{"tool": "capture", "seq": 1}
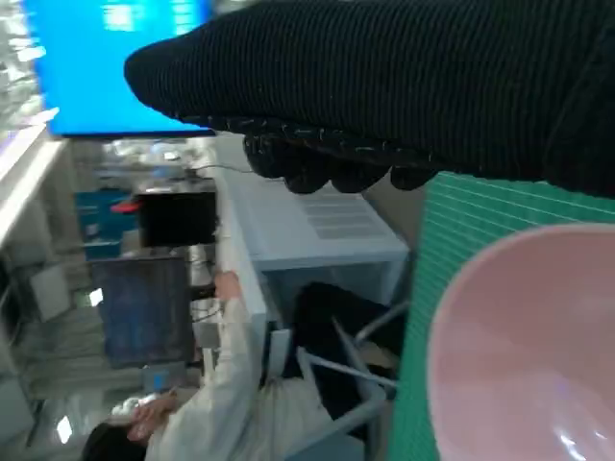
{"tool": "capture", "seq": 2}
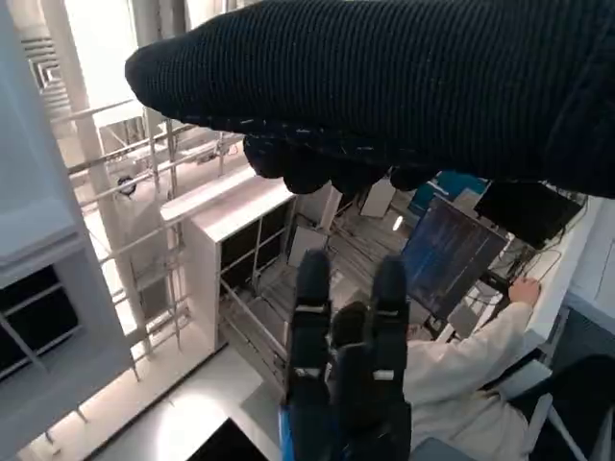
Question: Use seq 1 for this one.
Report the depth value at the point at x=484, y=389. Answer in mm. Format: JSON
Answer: {"estimate_mm": 218}

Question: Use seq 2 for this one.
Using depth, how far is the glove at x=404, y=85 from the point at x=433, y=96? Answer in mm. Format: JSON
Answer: {"estimate_mm": 5}

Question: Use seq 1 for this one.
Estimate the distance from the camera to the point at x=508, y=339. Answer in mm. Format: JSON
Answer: {"estimate_mm": 213}

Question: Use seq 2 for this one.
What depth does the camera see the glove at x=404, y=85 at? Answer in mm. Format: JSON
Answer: {"estimate_mm": 61}

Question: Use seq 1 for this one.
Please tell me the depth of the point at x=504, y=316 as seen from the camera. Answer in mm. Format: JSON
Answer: {"estimate_mm": 214}

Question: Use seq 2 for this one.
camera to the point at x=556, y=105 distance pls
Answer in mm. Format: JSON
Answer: {"estimate_mm": 52}

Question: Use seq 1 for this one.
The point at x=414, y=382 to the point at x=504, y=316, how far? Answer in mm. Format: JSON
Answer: {"estimate_mm": 287}

